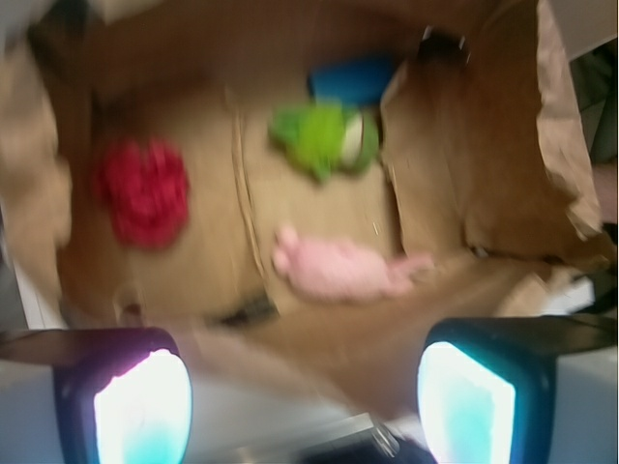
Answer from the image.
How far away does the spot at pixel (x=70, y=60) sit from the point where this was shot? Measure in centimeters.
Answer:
16.5 cm.
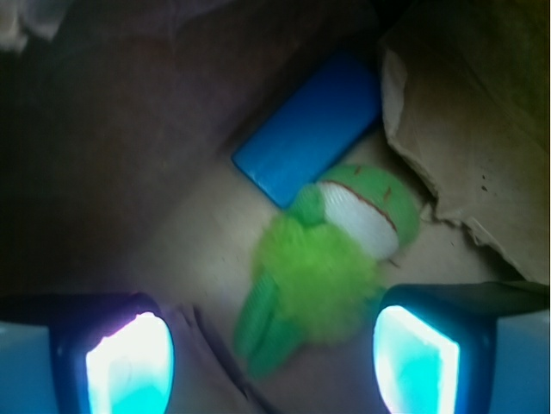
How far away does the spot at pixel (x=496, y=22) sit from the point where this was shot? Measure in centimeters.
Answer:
9.8 cm.
